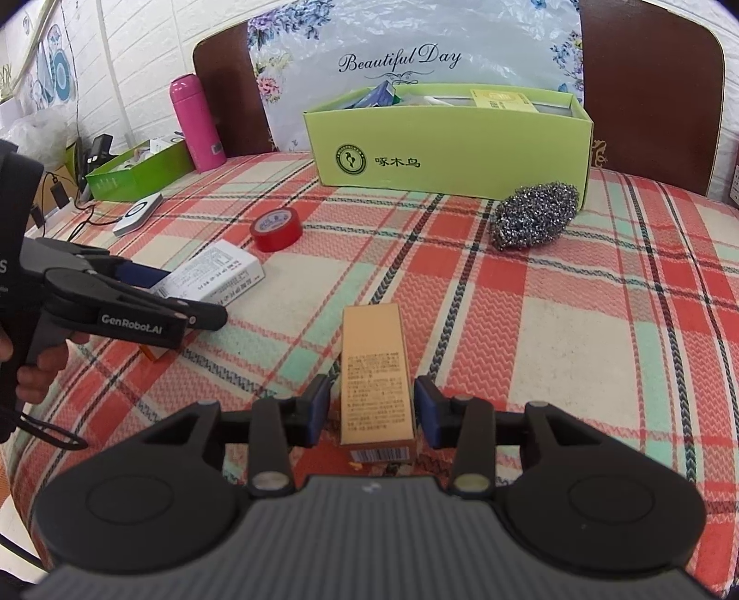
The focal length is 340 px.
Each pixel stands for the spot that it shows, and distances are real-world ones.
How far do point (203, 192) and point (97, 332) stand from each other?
37.1 centimetres

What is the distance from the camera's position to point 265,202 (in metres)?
0.366

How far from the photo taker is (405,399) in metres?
0.122

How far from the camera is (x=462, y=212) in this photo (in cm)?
28.7

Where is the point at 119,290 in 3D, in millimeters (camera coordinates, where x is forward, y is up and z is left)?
(159, 5, 144)

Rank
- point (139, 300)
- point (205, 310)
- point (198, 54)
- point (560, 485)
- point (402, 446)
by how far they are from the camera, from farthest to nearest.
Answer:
point (198, 54) → point (205, 310) → point (139, 300) → point (402, 446) → point (560, 485)

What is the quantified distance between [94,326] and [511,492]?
0.177 metres

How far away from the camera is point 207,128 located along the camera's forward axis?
1.709 feet

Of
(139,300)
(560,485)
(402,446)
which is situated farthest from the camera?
(139,300)

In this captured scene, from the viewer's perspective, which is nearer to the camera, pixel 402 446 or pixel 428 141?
pixel 402 446

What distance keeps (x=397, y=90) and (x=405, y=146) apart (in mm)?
170

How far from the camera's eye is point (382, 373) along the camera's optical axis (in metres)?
0.132

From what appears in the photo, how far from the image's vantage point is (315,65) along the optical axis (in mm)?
414

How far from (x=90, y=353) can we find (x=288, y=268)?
197 mm

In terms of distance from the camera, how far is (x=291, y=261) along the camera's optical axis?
0.273 metres

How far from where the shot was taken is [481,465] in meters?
0.062

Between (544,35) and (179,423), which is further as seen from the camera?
(544,35)

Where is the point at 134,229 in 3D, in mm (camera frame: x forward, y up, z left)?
(394, 97, 333)

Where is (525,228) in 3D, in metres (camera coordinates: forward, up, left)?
(0.224, 0.050, -0.111)

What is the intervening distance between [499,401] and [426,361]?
0.150ft

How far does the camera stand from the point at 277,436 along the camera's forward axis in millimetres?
73

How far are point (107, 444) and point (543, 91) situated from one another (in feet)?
1.739

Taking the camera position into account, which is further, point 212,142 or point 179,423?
point 212,142
